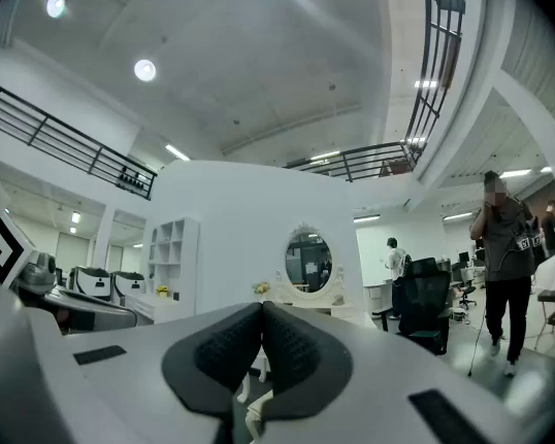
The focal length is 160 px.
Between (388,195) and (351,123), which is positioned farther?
(351,123)

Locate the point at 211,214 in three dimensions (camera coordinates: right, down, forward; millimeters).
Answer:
(-938, -106, 2116)

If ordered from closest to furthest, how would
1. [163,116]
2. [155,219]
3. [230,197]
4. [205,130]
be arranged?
1. [230,197]
2. [155,219]
3. [163,116]
4. [205,130]

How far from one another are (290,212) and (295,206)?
0.089 metres

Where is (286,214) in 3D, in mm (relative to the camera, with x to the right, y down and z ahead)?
(98, -80, 1719)

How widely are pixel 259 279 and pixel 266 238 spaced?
17.95 inches

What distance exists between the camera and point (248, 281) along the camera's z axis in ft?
5.370

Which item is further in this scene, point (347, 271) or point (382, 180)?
point (382, 180)

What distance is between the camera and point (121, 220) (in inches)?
108.07

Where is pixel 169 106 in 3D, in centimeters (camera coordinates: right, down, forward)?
(-290.3, -325.1, 314.1)

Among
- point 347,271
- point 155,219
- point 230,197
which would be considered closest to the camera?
point 347,271

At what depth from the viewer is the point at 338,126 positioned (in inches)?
190.26

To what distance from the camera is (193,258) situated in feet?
6.426

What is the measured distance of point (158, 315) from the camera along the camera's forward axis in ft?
4.521

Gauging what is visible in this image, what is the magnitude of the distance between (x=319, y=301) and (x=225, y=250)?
1220 millimetres

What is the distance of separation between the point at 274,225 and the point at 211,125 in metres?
4.452

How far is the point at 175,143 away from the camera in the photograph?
421.6 centimetres

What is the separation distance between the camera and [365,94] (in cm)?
362.9

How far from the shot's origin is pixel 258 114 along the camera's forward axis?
4.223m

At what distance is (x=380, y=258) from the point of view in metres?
3.600

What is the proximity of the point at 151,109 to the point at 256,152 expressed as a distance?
12.479 feet

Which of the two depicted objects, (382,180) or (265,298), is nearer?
(265,298)

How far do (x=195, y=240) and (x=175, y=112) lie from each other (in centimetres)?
406.4
